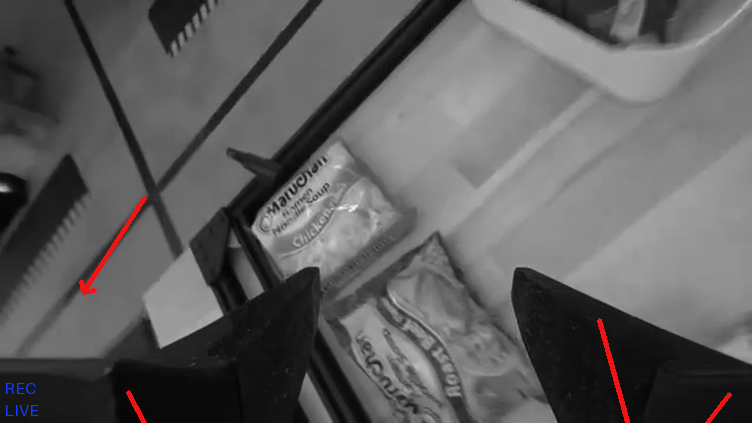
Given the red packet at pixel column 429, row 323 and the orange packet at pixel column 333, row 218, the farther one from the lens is the orange packet.
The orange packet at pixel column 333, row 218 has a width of 12.2 cm.
